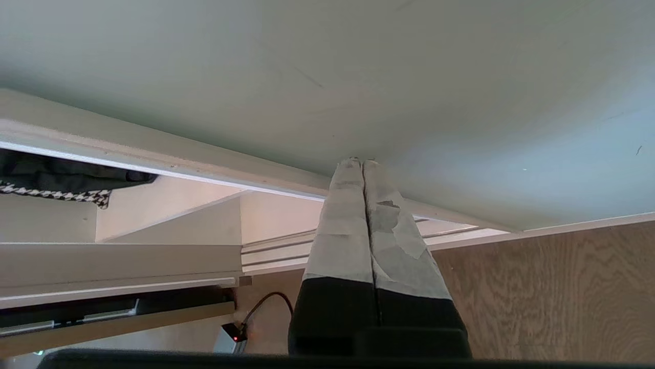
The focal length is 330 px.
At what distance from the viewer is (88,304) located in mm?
917

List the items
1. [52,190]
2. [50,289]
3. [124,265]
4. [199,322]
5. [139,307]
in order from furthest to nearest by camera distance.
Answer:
[199,322] > [139,307] > [124,265] > [50,289] > [52,190]

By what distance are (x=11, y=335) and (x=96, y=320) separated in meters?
0.17

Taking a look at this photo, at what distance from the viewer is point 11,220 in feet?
2.27

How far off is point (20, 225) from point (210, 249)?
47.9cm

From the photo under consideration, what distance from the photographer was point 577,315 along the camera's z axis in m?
0.69

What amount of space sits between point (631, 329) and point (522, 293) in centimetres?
18.8

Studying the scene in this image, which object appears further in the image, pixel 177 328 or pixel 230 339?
pixel 177 328

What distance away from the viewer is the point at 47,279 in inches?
28.75

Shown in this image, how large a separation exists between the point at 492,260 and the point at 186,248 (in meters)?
0.86

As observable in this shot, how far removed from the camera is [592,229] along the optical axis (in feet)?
2.26

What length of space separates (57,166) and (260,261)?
652 millimetres

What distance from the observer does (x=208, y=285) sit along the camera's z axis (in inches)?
48.04

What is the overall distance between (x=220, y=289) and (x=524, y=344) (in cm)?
100.5

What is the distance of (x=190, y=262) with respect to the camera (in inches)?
39.82

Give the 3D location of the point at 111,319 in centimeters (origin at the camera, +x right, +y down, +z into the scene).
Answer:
(-62.8, 38.4, 93.0)

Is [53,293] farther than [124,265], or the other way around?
[124,265]

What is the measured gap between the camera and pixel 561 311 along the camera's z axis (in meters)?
0.70

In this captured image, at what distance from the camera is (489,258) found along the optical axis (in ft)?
2.60

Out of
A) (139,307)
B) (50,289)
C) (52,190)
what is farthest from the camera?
(139,307)

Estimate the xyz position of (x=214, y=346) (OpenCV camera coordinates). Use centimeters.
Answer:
(-43.6, 60.4, 122.2)

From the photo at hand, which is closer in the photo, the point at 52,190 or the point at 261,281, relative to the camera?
the point at 52,190

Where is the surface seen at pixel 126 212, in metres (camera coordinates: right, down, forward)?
(-0.452, 0.061, 0.721)
